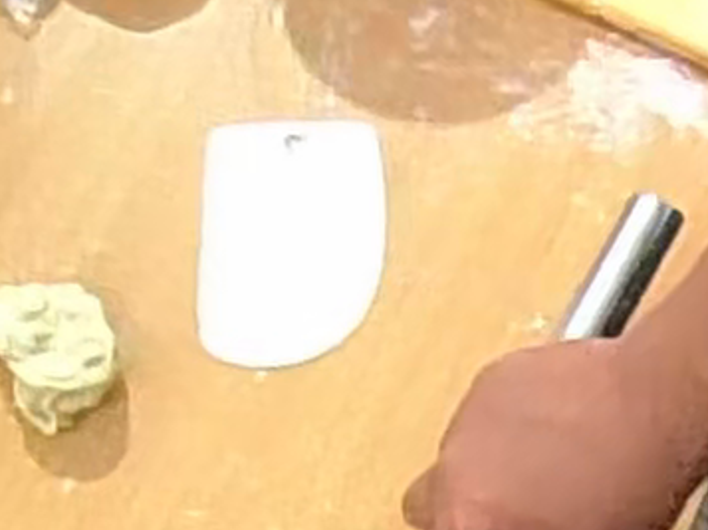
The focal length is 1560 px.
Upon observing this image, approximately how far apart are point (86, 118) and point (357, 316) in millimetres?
159

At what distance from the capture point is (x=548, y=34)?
73.6 cm

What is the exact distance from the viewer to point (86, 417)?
0.675 metres

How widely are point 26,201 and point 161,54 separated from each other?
0.092 meters

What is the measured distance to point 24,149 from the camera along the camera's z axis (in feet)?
2.388

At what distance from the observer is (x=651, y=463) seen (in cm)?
53.8

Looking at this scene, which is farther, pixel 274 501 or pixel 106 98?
pixel 106 98

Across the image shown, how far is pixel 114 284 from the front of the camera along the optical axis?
27.86 inches

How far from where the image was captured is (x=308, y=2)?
742 mm

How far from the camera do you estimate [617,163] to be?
0.714 m

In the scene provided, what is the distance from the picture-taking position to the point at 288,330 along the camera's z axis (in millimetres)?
693

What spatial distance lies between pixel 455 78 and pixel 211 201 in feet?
0.414

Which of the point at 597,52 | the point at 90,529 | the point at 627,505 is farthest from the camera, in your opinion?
the point at 597,52

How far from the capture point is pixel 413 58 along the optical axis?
735 millimetres

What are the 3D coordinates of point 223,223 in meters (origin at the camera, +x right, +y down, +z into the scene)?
(-0.059, -0.018, 0.711)

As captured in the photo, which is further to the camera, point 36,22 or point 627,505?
point 36,22

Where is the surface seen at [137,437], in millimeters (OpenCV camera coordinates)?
(-94, 75, 678)

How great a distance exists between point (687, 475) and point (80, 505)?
0.266 m

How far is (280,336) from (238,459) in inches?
2.29

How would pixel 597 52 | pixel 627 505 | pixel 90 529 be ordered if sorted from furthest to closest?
pixel 597 52 > pixel 90 529 > pixel 627 505

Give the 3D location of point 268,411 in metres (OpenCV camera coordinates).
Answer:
(-0.037, 0.064, 0.682)

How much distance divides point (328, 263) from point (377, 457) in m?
0.092

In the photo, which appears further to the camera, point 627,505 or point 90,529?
point 90,529
